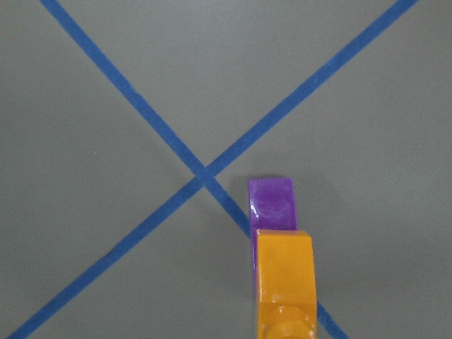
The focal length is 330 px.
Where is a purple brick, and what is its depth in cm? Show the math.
Location: (271, 202)
Edge pixels: (250, 219), (296, 215)
Span in pixels = √((296 − 250)² + (219 − 215)²) = 46 px
True span ≈ 3.0 cm
Depth = focal length × true span / span in pixels = 330 × 3.0 / 46 = 21.5 cm
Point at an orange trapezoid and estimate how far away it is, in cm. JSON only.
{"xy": [285, 272], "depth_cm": 17.1}
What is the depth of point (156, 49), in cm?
24.5
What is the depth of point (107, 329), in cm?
25.2
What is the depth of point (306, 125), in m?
0.241
